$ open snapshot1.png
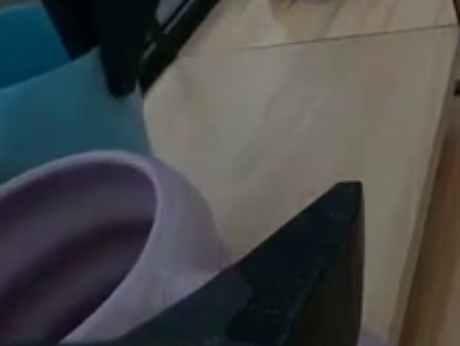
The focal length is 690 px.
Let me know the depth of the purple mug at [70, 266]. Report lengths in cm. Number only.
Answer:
22
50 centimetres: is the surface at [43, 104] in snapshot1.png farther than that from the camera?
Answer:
No
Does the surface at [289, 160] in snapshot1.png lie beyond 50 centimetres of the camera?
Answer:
No
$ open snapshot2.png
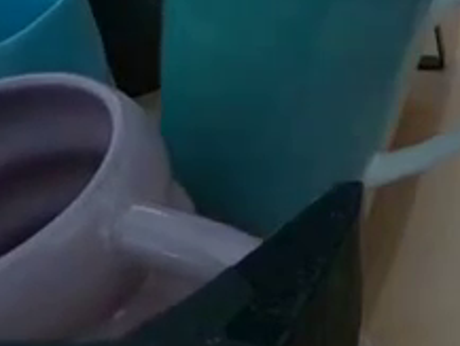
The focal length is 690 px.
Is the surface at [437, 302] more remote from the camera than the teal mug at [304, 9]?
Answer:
Yes
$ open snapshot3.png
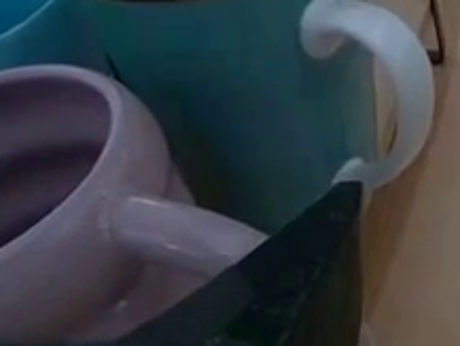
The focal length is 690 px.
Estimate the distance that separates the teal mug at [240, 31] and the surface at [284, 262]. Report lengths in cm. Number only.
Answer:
12
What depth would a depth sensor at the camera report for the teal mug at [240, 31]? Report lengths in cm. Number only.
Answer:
19
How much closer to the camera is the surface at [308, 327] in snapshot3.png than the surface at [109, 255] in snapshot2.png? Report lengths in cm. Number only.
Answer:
8
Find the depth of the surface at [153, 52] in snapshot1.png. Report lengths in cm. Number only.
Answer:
56
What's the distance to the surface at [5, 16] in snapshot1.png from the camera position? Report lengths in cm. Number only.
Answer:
31
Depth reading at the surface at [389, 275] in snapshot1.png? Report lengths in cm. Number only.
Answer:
27
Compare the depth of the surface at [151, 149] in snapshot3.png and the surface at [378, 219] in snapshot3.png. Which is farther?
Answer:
surface at [378, 219] in snapshot3.png
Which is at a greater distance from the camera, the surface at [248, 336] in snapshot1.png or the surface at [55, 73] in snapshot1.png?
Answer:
surface at [55, 73] in snapshot1.png
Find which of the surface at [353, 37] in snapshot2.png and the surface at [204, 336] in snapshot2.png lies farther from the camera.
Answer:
surface at [353, 37] in snapshot2.png
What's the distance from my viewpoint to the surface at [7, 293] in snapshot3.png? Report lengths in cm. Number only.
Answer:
15
